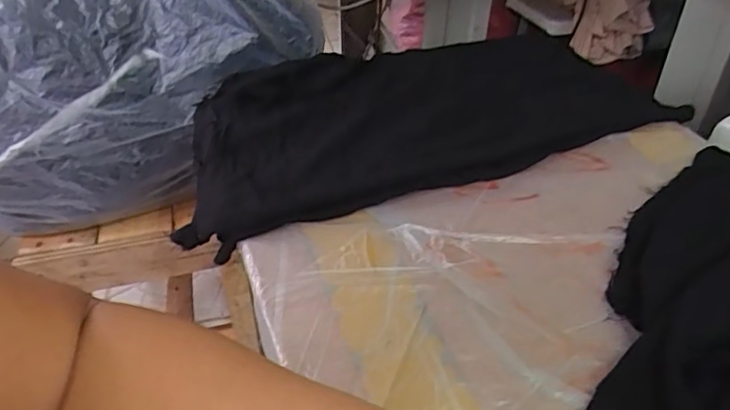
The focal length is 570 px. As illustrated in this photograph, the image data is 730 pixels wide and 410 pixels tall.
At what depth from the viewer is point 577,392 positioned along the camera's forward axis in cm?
37.4

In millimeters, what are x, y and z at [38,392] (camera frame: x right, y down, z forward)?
(-131, 75, 228)

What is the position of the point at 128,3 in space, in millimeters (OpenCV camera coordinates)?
(-282, -241, 679)

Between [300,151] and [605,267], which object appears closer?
[605,267]

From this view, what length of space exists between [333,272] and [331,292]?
0.074ft

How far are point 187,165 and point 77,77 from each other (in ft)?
0.535

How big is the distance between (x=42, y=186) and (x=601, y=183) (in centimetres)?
65.1

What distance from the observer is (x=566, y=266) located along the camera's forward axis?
46.4cm

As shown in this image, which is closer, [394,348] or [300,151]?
[394,348]

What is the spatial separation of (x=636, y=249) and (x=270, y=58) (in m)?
0.469

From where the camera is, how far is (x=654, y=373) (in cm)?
36.2

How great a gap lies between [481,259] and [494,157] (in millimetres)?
128

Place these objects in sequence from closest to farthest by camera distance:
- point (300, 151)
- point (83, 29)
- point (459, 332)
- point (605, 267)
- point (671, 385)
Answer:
1. point (671, 385)
2. point (459, 332)
3. point (605, 267)
4. point (300, 151)
5. point (83, 29)

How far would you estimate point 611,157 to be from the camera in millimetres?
576

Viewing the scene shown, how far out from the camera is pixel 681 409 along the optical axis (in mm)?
344

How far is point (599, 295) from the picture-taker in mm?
442

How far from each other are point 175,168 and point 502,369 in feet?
1.691

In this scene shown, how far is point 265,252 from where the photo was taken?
475 mm

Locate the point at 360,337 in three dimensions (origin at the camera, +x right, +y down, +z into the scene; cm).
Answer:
(-0.3, 9.5, 40.9)

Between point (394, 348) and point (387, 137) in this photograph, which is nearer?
point (394, 348)

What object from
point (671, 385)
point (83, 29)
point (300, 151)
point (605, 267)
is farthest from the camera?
point (83, 29)

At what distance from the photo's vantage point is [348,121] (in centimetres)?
60.2

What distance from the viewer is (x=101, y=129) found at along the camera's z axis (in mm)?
691
